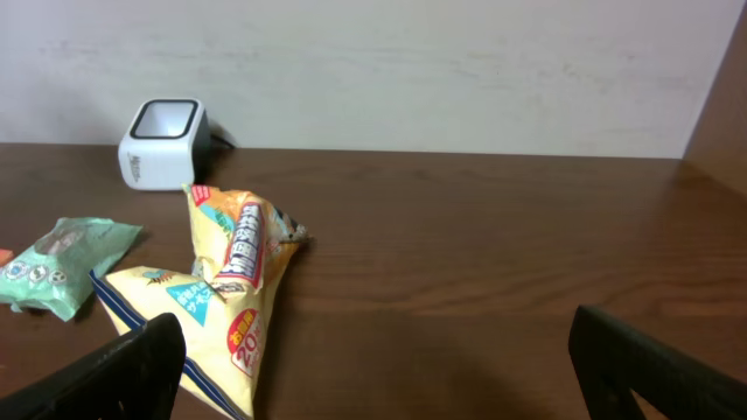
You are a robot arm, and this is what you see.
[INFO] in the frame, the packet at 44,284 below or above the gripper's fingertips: above
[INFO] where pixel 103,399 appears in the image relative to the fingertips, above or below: below
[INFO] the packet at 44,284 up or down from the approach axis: down
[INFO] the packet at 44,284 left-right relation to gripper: left
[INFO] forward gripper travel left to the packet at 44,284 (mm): 164
